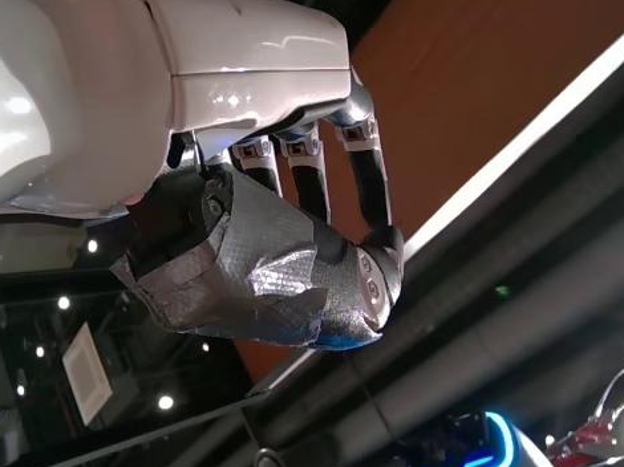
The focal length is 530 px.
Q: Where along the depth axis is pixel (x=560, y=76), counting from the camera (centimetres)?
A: about 46.0 centimetres
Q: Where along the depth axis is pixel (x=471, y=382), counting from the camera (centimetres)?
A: about 223.2 centimetres
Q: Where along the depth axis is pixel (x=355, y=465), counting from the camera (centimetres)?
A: about 255.4 centimetres
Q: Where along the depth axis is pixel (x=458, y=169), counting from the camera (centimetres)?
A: about 52.2 centimetres
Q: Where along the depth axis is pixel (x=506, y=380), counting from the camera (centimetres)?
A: about 215.0 centimetres
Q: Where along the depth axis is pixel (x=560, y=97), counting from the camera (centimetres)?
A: about 46.2 centimetres
